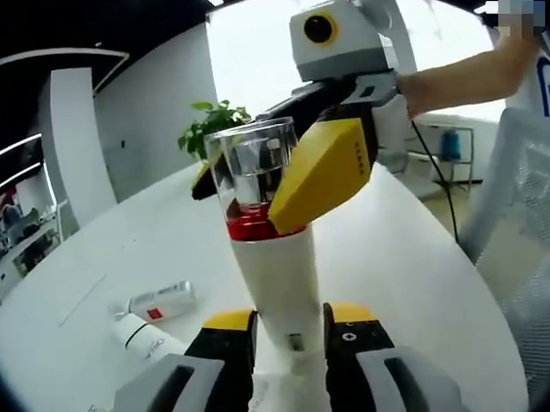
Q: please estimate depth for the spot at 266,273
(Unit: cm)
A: 9.3 cm.
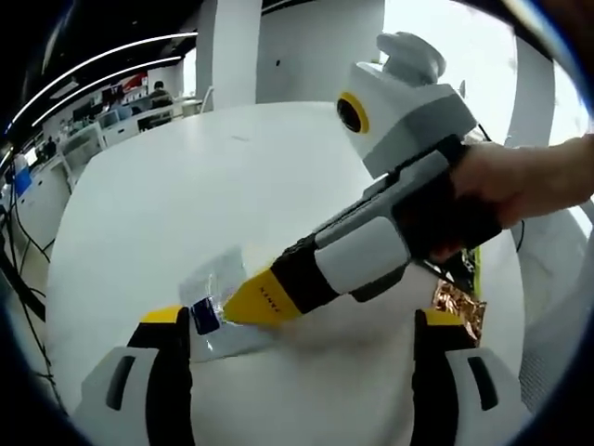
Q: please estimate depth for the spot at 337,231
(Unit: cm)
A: 7.0 cm.
